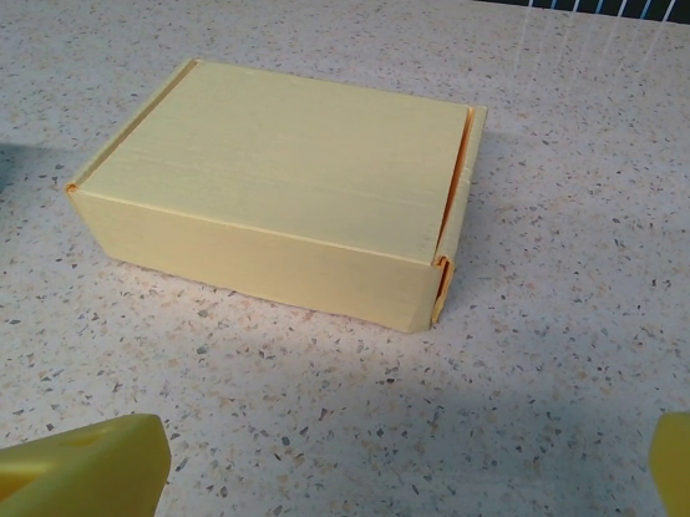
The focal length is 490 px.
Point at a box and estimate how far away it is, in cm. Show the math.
Location: (311, 193)
Edge pixels: (102, 148), (461, 222)
Apparent size = sqrt((461 - 102)**2 + (222 - 148)**2) = 367 px
Real size ~ 15.0 cm
Distance from the camera = focal length * real size / apparent size = 490 * 15.0 / 367 = 20.0 cm
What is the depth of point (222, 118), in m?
0.216
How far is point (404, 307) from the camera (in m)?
0.187
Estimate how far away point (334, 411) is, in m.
0.178
